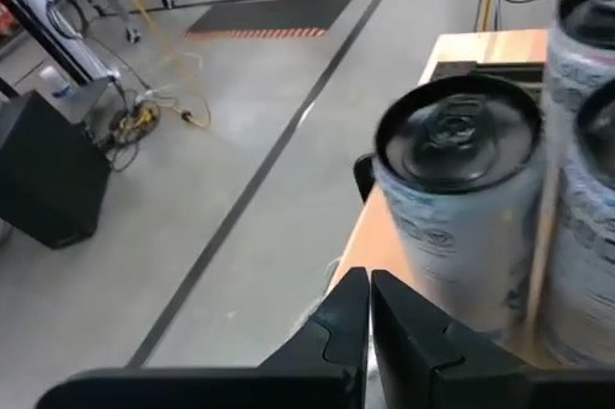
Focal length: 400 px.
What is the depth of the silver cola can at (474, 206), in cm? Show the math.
Physical size ≈ 4.9 cm
Endpoints: (383, 193), (534, 215)
Size in pixels = √((534 − 383)² + (215 − 193)²) = 153 px
Distance from the camera = focal length × physical size ÷ size in pixels = 400 × 4.9 ÷ 153 = 12.8 cm
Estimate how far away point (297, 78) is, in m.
2.329
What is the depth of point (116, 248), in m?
1.925
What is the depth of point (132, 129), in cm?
255.6
